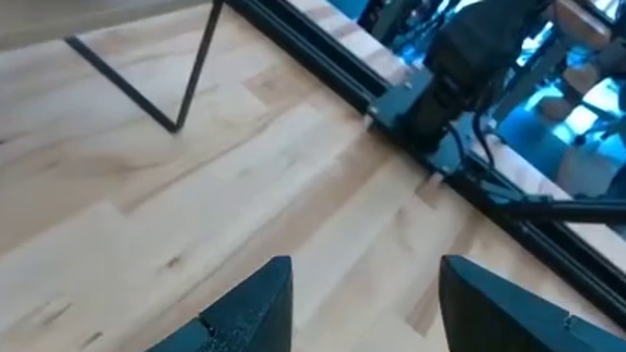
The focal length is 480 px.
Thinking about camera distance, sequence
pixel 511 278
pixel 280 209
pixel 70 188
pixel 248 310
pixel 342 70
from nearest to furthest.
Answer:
pixel 248 310 < pixel 70 188 < pixel 280 209 < pixel 511 278 < pixel 342 70

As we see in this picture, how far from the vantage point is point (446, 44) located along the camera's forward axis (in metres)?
0.515

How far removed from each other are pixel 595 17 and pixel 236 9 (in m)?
1.640

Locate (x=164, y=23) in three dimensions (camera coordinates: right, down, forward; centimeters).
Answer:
(-17.4, -17.9, 57.5)

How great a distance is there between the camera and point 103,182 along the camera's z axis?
1.283ft

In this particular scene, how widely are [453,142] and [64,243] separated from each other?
456 millimetres

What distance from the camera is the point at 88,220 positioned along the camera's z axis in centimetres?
36.5

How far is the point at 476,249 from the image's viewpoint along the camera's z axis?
53.3 cm

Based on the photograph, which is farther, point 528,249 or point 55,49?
point 528,249

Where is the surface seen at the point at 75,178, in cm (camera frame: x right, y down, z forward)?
(-18.7, 0.2, 38.3)

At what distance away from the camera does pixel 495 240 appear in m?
0.560

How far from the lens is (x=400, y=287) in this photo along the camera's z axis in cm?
44.7

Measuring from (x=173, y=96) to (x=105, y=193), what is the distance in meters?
0.146

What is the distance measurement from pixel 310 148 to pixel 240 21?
230mm

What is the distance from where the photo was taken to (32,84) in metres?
0.426

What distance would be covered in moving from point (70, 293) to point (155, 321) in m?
0.059

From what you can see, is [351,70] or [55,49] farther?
[351,70]

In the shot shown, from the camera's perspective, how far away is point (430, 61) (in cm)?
53.8

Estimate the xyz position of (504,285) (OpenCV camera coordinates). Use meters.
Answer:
(0.035, 0.020, 0.087)

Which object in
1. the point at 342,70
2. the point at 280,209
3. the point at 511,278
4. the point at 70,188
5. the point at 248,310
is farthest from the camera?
the point at 342,70

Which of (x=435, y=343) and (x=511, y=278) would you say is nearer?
(x=435, y=343)

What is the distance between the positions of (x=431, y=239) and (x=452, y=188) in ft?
0.357

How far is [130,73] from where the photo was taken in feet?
1.607
